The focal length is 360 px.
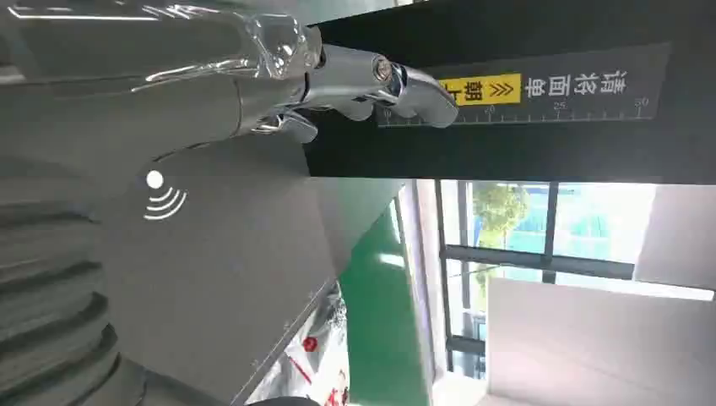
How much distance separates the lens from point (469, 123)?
279mm

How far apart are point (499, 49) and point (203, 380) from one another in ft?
1.017

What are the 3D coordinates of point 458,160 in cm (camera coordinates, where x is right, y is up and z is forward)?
(7.8, 3.7, 29.7)

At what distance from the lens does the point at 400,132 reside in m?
0.308

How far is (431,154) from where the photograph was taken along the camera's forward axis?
305 mm

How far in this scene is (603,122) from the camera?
0.239 metres

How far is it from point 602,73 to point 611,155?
56 millimetres

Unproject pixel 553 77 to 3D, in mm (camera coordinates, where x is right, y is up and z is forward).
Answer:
(127, 86, 241)

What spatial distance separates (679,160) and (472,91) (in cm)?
14.0

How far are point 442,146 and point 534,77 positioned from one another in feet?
0.274

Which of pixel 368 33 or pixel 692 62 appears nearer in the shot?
pixel 692 62

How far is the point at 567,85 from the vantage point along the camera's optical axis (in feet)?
0.784

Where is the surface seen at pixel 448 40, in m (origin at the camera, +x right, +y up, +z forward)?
(0.061, 0.119, 0.260)

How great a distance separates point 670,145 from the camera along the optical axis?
0.228 metres

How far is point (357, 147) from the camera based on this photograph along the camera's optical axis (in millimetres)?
332

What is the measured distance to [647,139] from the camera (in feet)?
0.762

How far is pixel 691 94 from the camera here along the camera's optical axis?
0.212 meters

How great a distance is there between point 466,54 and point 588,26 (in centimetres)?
7.5

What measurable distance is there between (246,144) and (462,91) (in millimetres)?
176
